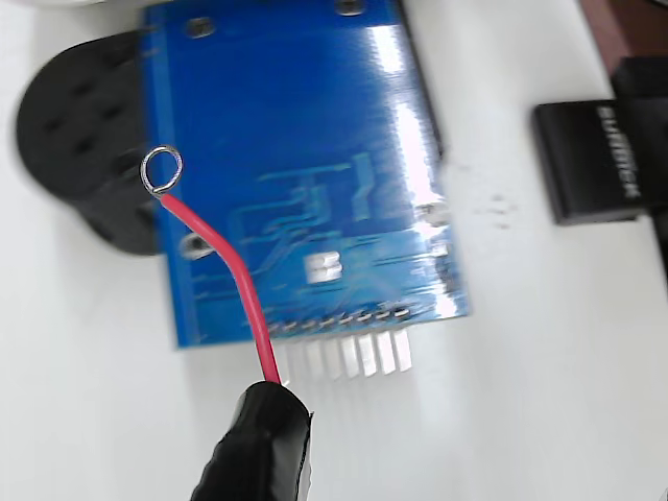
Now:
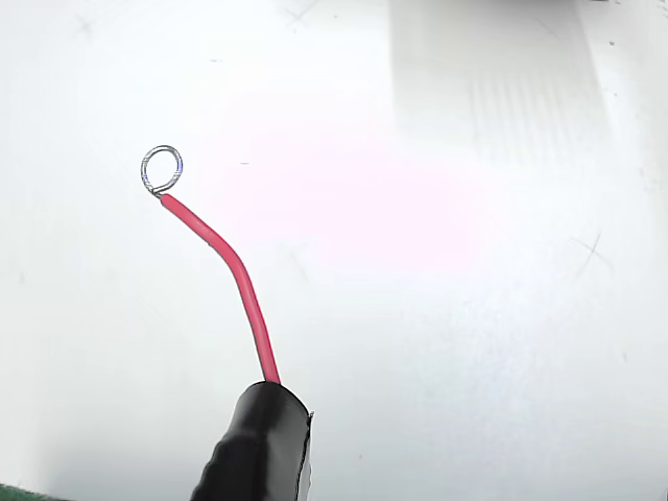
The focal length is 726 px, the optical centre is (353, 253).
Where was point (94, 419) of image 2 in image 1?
out of view
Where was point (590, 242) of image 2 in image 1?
out of view
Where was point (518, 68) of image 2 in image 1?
[308, 363]
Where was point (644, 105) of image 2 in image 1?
[458, 381]
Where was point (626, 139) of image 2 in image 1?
[434, 432]
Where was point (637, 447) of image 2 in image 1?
out of view
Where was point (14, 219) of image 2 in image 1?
out of view
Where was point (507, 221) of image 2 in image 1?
out of view
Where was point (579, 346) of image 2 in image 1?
out of view
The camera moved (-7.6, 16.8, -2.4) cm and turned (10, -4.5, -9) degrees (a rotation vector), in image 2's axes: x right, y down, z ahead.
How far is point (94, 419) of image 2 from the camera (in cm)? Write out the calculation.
Match in image 1: out of view, so can't triangulate
Depth by eye ~ 23.4 cm
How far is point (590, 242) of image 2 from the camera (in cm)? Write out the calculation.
Match in image 1: out of view, so can't triangulate
Depth by eye ~ 25.6 cm
